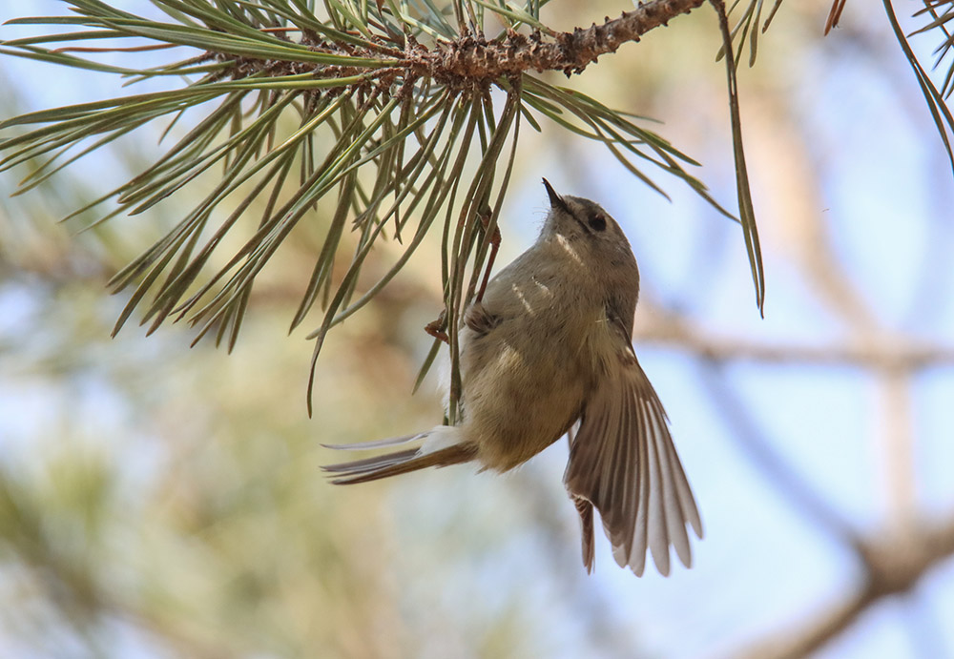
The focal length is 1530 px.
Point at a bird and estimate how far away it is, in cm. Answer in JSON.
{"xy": [561, 390], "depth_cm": 30.0}
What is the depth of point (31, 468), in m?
0.369
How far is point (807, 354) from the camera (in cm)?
38.2
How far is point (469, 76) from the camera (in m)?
0.209
